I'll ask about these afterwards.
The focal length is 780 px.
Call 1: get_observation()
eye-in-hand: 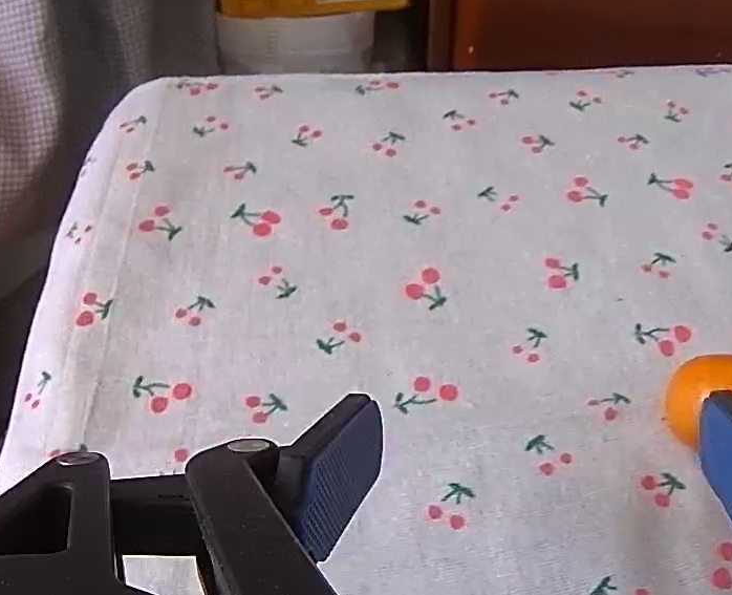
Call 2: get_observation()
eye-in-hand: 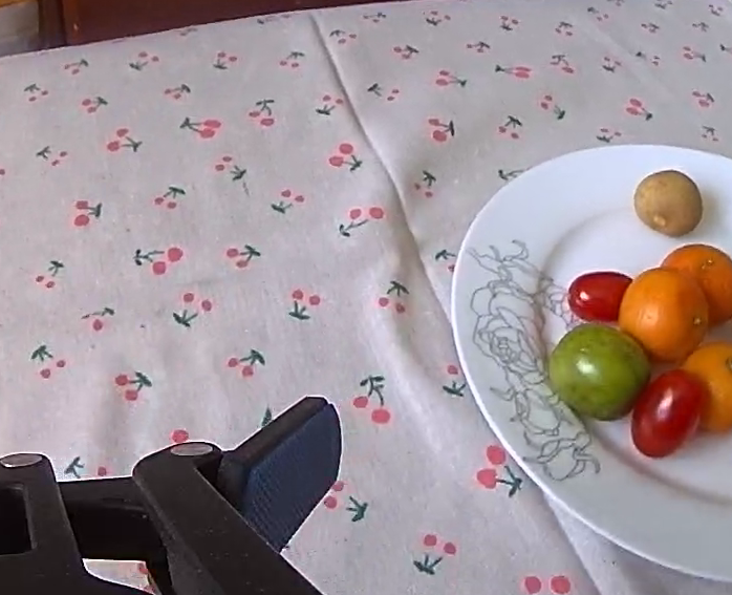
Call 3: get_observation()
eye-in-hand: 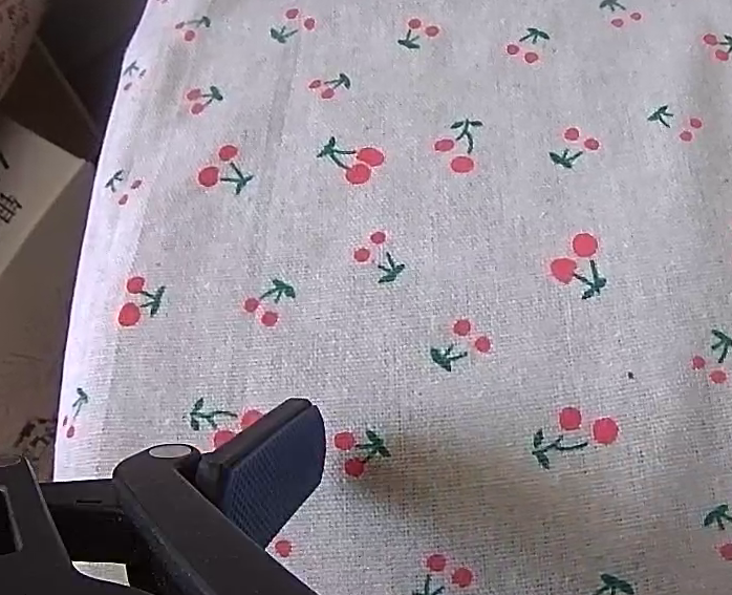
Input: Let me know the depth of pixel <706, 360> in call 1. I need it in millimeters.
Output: 197
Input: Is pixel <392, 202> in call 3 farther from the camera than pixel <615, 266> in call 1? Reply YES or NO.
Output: NO
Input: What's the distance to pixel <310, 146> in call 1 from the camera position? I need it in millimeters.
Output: 301
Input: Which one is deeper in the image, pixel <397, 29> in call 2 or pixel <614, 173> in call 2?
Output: pixel <397, 29> in call 2
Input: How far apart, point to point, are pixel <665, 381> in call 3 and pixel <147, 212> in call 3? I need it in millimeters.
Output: 142
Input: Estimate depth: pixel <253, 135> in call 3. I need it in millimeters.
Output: 218
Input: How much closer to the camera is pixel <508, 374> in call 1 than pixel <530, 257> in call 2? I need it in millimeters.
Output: 56
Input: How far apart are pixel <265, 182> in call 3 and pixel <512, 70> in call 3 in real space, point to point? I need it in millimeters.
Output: 76
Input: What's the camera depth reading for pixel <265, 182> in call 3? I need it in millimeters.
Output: 210
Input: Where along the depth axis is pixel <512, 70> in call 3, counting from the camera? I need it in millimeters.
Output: 213
